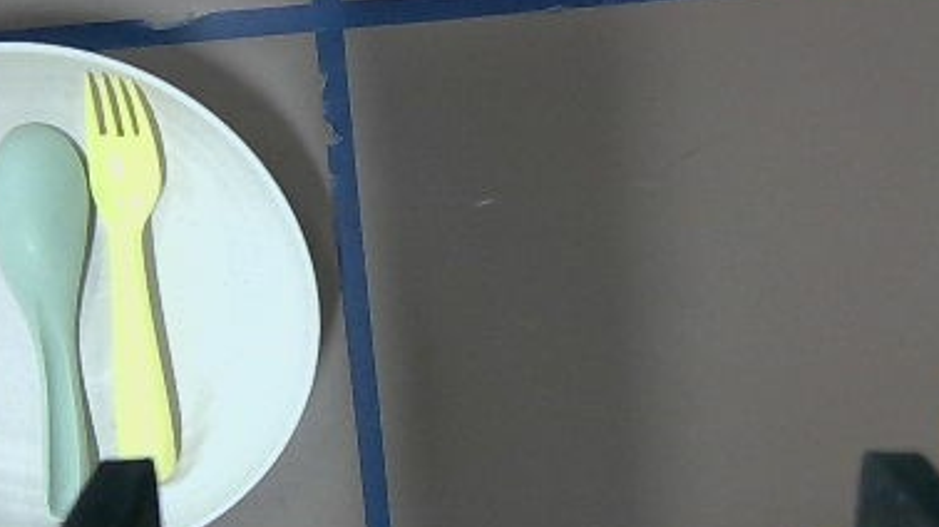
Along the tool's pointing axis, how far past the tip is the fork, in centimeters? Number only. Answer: 25.3
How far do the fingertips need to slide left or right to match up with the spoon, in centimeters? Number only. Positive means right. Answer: -15.3
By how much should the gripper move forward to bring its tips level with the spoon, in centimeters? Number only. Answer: 24.8
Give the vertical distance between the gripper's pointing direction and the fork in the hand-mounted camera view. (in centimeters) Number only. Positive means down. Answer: -0.7
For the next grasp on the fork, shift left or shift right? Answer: left
